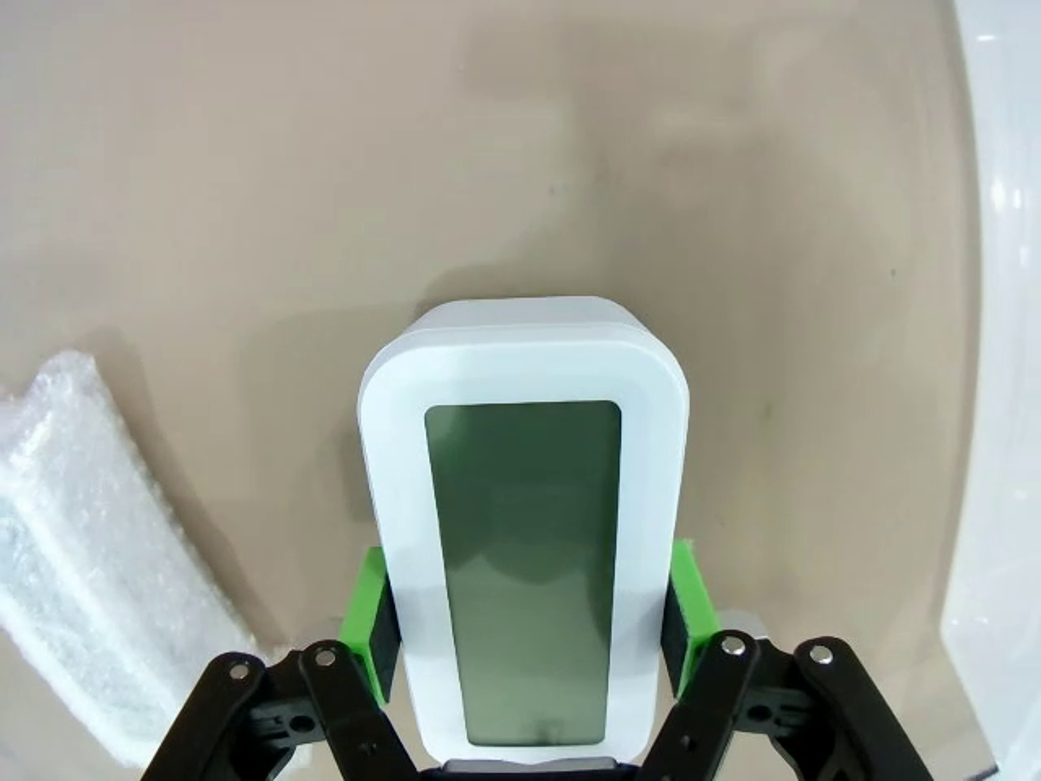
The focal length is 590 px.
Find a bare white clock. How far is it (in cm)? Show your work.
Pixel: (521, 488)
Edges: (379, 530), (672, 530)
Span in the image = 672 - 379 = 293 px
Physical span ~ 6.0 cm
Depth = focal length * physical span / span in the image = 590 * 6.0 / 293 = 12.1 cm
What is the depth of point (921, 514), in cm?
18.8
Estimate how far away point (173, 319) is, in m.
0.163
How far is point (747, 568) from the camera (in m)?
0.195
